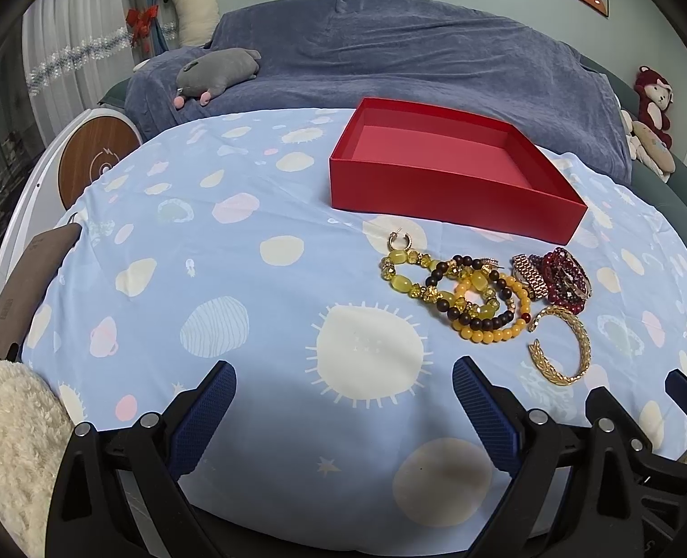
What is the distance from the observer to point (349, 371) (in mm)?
144

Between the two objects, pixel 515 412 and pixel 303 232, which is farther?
pixel 303 232

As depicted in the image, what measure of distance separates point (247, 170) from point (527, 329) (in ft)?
1.047

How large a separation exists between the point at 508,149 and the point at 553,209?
22.6 centimetres

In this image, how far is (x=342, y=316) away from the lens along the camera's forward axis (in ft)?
0.550

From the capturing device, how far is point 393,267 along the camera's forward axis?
0.186 metres

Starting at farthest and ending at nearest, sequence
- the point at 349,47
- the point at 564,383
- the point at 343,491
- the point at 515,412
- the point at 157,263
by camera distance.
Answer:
the point at 349,47 → the point at 157,263 → the point at 564,383 → the point at 343,491 → the point at 515,412

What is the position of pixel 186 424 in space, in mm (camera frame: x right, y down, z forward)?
(-48, 44, 66)

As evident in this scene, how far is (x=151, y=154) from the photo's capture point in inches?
15.20

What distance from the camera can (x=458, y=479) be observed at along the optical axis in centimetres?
10.1

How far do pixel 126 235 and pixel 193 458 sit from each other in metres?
0.267

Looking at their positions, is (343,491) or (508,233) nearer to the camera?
(343,491)

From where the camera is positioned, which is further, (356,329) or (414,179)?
(414,179)

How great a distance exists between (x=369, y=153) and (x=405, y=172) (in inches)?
5.43

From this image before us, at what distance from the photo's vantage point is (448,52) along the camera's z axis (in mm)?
873

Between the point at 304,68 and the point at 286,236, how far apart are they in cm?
127.0

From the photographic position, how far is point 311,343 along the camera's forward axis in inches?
6.12

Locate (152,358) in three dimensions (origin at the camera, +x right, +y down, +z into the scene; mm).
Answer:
(-124, 52, 143)

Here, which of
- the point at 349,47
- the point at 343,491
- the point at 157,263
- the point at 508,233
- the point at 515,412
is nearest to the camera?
the point at 515,412

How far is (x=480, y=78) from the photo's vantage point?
0.873 meters

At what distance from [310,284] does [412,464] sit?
0.126 m

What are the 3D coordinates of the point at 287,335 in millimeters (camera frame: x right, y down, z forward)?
(-33, 33, 159)

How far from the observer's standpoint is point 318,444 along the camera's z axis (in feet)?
0.386
